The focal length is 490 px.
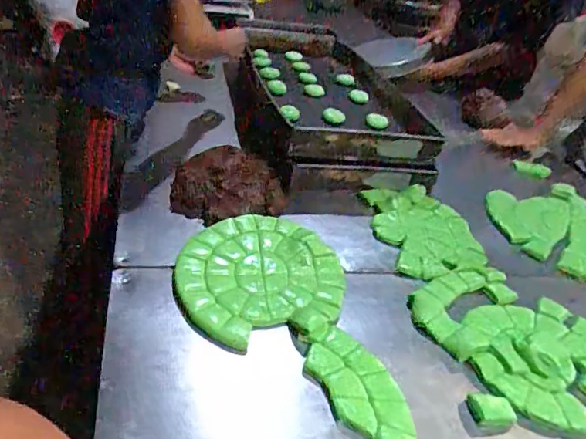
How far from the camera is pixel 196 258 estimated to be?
83.4 cm

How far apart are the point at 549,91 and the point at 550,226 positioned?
561 mm

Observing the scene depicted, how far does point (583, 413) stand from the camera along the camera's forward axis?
777 millimetres

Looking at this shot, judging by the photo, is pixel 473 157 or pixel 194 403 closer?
pixel 194 403

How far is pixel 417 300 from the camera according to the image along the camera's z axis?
867 millimetres

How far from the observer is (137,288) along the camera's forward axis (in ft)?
2.590

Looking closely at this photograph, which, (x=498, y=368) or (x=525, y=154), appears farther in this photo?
(x=525, y=154)

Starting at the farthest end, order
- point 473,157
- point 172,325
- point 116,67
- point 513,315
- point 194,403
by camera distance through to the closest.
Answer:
point 473,157, point 513,315, point 172,325, point 194,403, point 116,67

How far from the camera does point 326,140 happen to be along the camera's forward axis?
3.613 ft

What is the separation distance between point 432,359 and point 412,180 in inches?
19.45

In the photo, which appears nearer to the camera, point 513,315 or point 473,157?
point 513,315

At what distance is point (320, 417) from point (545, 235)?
28.39 inches

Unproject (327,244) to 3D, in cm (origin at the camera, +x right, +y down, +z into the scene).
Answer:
(6.1, 4.8, 96.1)

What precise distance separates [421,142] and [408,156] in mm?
40

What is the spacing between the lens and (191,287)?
77.6 cm

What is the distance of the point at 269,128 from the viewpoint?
1036mm

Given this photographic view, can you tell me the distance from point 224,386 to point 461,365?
1.200ft

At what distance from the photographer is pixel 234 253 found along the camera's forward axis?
885 millimetres

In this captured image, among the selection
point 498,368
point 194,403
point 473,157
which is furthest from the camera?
point 473,157

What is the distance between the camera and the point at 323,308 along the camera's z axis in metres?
0.806

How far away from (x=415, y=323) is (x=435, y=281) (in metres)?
0.122

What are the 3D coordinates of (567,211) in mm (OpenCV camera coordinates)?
(614, -20, 1252)

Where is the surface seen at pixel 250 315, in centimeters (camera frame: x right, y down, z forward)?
(-6.9, 15.0, 76.6)
